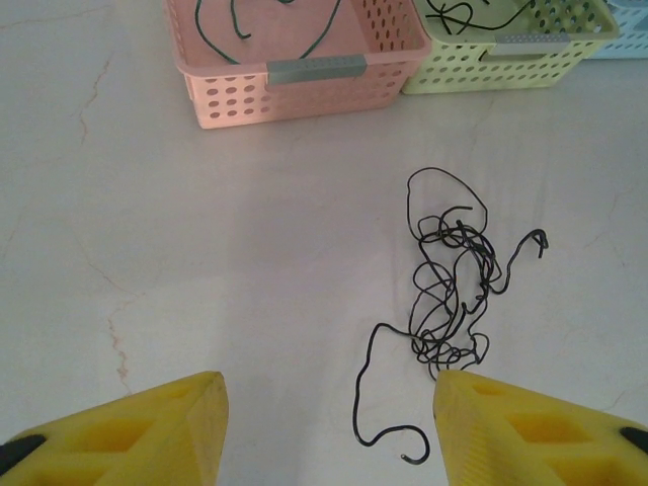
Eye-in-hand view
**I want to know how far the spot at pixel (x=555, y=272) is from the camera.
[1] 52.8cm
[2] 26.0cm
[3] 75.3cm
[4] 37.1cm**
[4] 37.1cm

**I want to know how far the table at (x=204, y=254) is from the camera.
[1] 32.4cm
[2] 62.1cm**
[1] 32.4cm

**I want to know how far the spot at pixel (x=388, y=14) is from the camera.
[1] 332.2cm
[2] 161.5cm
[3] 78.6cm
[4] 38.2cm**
[4] 38.2cm

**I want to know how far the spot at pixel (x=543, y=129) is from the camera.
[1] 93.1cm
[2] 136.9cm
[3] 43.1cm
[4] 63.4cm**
[3] 43.1cm

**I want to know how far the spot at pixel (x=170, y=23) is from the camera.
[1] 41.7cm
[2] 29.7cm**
[2] 29.7cm

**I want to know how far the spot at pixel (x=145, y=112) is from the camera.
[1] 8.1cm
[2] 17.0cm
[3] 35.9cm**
[3] 35.9cm

